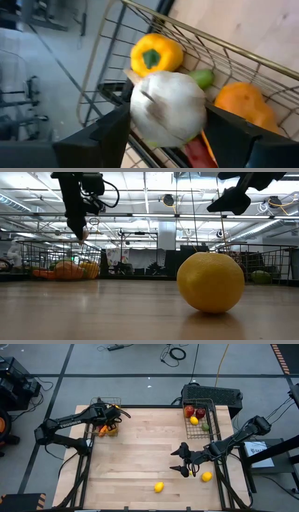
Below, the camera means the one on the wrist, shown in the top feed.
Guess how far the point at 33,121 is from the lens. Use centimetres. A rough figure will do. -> 315
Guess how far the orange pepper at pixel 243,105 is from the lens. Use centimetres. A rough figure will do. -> 17
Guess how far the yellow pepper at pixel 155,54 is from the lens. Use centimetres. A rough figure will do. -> 22
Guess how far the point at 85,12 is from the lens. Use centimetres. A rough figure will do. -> 196
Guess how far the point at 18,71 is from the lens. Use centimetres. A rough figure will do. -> 354
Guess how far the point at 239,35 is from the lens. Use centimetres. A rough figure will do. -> 22
